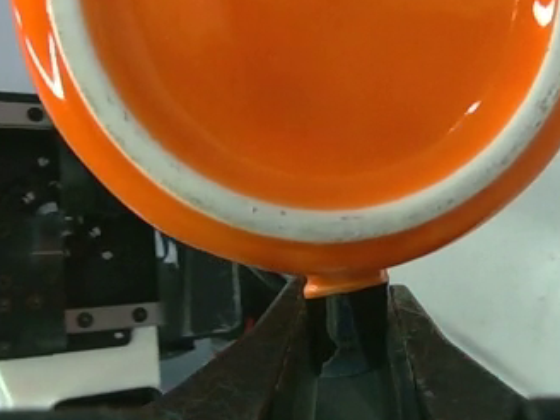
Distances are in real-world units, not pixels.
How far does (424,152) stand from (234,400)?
48 mm

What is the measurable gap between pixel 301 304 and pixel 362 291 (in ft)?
0.039

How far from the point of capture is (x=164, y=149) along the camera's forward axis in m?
0.098

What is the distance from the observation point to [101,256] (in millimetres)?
261

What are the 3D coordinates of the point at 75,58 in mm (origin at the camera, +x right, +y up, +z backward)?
(-27, 20, -94)

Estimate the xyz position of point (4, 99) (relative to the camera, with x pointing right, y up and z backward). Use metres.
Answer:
(-0.102, 0.041, -0.265)

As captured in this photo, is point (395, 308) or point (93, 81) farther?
point (395, 308)

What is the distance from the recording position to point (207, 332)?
0.840ft

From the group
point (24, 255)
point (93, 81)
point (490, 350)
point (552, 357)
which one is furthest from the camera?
point (490, 350)

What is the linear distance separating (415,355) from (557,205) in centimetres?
33.4

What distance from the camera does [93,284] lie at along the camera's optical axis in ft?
0.849

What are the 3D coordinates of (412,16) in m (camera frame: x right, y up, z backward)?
(0.021, 0.030, -0.103)

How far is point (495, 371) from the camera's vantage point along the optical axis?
0.438 metres

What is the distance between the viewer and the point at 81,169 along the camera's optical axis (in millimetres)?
258

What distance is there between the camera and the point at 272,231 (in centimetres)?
9.7

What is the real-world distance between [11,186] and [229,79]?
173mm

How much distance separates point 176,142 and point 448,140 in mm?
41

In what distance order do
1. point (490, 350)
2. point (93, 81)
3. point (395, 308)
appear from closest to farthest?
point (93, 81) < point (395, 308) < point (490, 350)

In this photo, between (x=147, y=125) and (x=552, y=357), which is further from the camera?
(x=552, y=357)

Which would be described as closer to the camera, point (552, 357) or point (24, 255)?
point (24, 255)

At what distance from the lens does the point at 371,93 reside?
0.104 m

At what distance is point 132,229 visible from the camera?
0.873 feet
